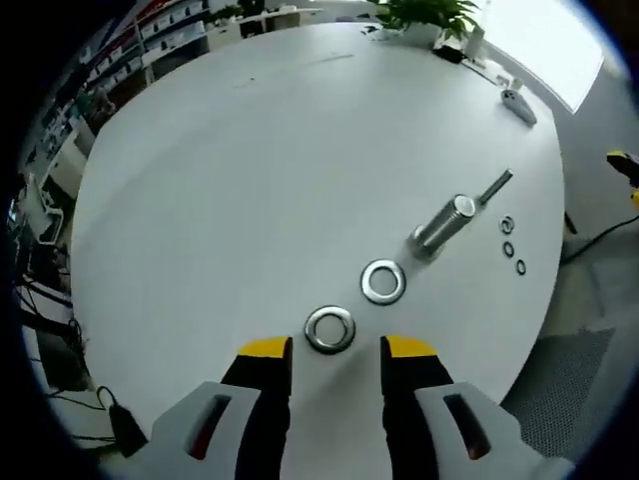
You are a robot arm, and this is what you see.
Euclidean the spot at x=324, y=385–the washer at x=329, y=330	1.7 inches
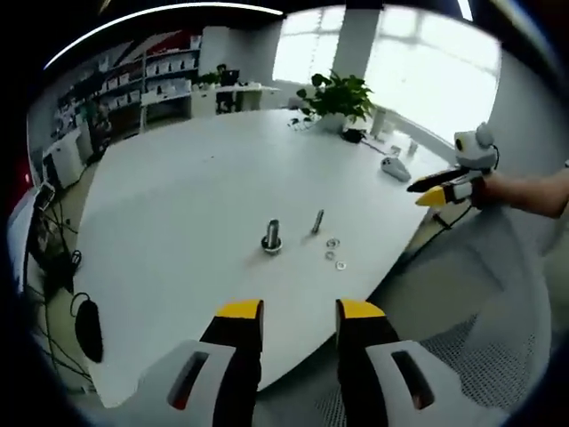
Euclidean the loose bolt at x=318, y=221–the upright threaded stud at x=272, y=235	4.1 inches
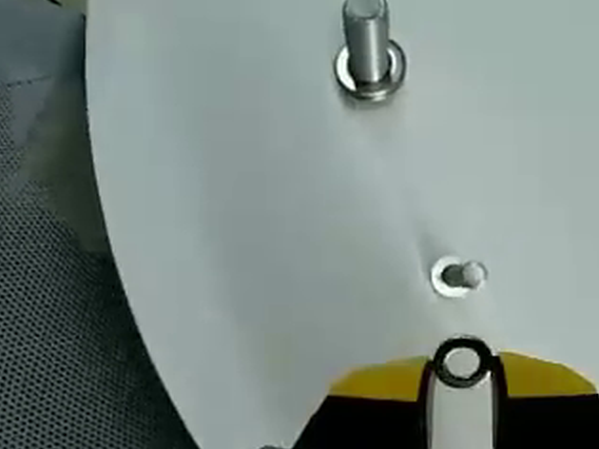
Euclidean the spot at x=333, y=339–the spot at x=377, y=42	5.5 inches
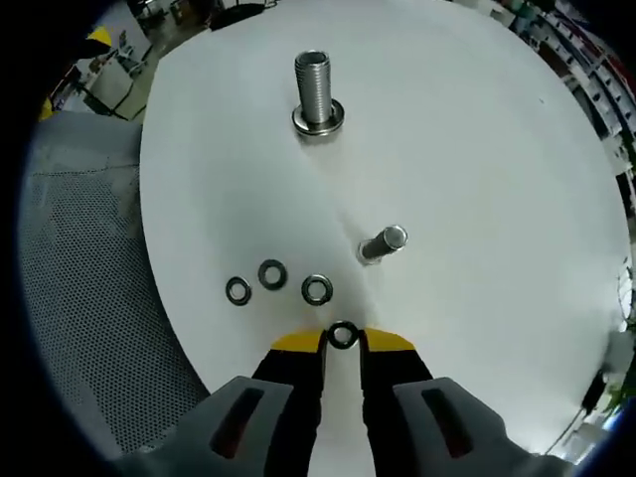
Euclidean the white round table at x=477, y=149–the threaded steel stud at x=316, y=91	5.6 inches
